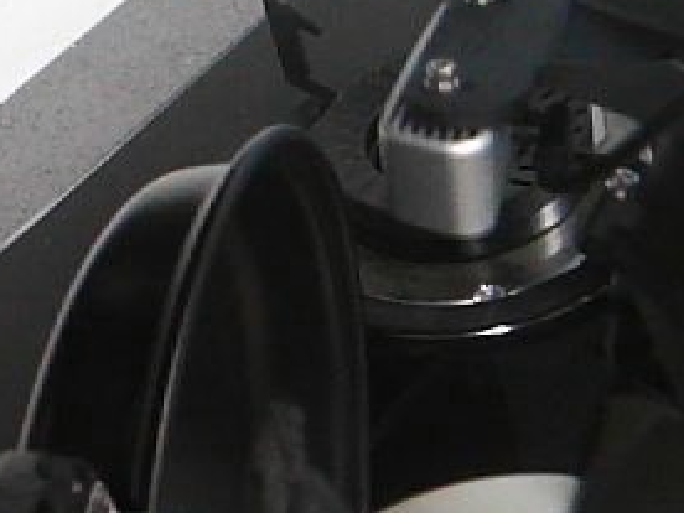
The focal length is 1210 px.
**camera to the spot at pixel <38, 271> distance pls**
56.3 cm

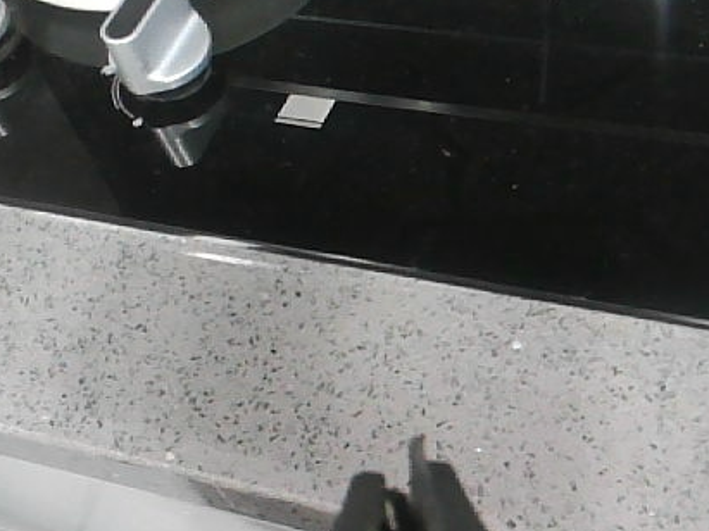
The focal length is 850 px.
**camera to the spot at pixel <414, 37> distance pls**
35.3 cm

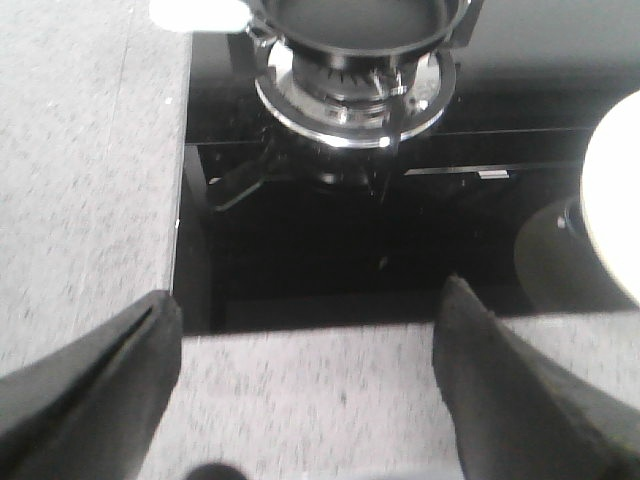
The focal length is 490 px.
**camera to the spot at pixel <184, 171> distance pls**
38.5 cm

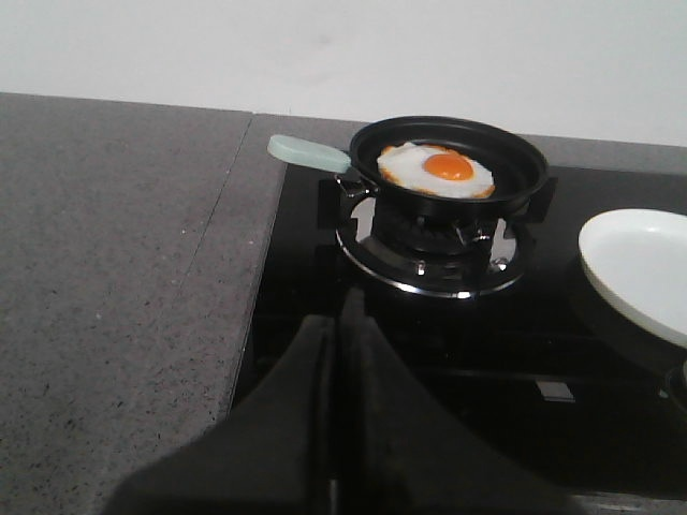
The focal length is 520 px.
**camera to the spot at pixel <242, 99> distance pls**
71.2 cm

